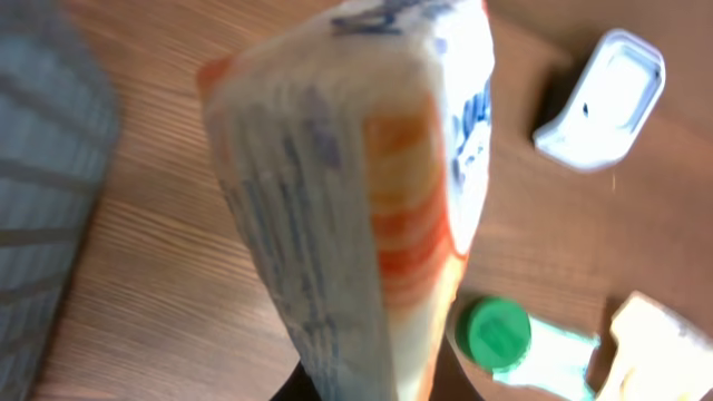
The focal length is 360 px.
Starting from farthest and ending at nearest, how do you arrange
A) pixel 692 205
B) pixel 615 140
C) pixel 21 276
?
pixel 692 205
pixel 615 140
pixel 21 276

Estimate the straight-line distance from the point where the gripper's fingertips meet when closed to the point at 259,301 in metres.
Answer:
0.287

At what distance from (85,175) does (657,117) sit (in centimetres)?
67.9

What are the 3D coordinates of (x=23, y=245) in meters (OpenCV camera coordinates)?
(-0.198, 0.026, 0.213)

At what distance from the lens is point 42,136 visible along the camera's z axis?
0.203m

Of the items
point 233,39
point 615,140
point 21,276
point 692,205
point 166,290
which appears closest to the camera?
point 21,276

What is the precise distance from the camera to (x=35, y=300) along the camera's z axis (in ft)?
0.810

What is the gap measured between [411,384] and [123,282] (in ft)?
1.175

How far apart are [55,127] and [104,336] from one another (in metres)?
0.205

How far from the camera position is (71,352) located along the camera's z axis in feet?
1.035

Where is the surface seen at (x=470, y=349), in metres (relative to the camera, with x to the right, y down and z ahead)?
(0.101, 0.132, 0.323)

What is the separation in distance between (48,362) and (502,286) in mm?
454

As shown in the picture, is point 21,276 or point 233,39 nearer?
point 21,276

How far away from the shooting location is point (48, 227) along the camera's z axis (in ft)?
0.777

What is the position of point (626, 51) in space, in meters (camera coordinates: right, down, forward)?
(0.287, -0.160, 0.382)

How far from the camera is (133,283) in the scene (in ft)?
1.089

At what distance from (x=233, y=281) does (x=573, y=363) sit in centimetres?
40.8

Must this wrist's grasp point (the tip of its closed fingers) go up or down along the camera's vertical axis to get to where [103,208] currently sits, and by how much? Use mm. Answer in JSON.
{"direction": "up", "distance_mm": 27}

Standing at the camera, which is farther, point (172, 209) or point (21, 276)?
point (172, 209)

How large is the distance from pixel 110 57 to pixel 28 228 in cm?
20.8

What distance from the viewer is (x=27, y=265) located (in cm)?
22.4

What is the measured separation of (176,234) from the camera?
0.344 m

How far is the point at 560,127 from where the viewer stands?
0.397 metres

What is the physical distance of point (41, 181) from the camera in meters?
0.214

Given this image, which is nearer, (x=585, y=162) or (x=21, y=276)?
(x=21, y=276)

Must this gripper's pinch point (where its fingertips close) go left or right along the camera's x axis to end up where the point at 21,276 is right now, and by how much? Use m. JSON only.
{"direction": "left", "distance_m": 0.205}

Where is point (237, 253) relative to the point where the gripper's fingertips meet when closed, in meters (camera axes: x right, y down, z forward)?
(-0.118, 0.017, 0.261)
